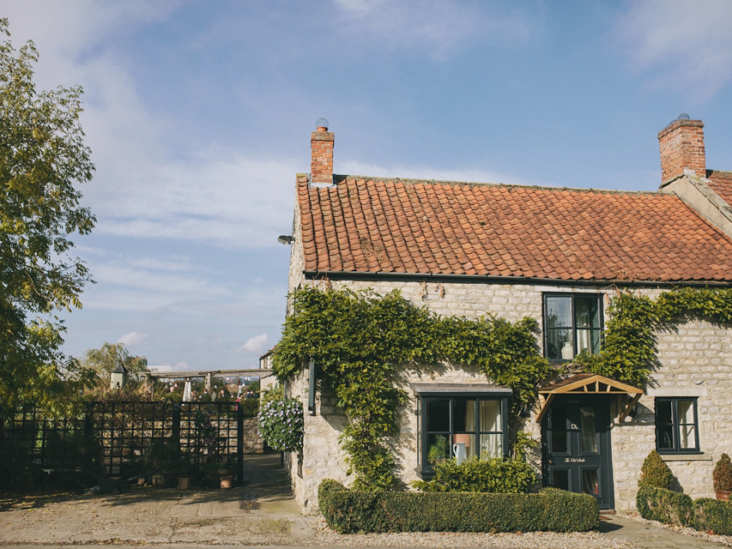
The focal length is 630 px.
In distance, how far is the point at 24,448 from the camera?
13.7 m

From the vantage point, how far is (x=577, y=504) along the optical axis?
1053cm

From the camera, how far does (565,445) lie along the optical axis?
12.4 metres

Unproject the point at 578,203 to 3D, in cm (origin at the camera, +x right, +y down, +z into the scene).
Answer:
(545, -181, 1605)

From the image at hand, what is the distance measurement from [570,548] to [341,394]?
4446 millimetres

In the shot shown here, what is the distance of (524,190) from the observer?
1650 centimetres

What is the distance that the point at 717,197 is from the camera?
1548 centimetres

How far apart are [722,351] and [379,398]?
23.7 feet

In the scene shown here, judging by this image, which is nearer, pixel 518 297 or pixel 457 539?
pixel 457 539

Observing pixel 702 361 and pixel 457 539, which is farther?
pixel 702 361

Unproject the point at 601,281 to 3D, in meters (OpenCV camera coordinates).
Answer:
(4.82, 0.15, 12.78)

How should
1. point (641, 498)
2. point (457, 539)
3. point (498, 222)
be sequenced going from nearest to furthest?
point (457, 539) → point (641, 498) → point (498, 222)

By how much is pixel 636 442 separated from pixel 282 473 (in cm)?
871

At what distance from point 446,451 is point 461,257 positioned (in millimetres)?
3849

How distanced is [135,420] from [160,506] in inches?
137

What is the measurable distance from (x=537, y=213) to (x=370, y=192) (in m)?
4.11

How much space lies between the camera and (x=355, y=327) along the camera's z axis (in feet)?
38.3

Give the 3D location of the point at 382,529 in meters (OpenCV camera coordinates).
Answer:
(0.27, 4.18, 10.32)

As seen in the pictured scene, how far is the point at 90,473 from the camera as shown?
44.2ft

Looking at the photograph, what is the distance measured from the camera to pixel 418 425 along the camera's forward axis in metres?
11.7

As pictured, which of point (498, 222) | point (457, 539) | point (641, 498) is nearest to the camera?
point (457, 539)

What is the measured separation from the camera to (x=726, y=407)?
12653 mm
